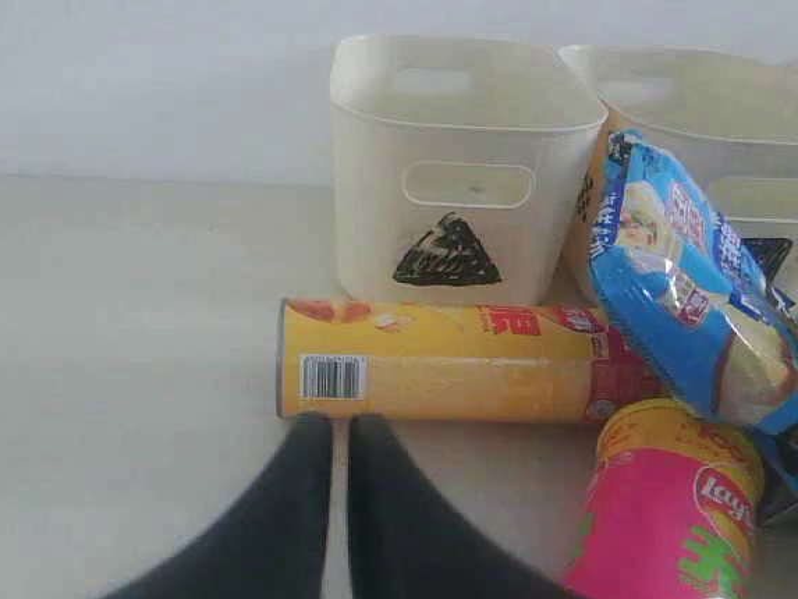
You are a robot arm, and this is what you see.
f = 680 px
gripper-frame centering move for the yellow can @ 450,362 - Right 5 cm / down 7 cm
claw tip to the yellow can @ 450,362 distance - 22 cm
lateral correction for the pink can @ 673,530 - Right 11 cm
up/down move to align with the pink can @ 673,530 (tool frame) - Down 9 cm
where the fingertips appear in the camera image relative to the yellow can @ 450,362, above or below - Below
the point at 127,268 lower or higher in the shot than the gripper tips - Higher
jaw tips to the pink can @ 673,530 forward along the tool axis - 10 cm
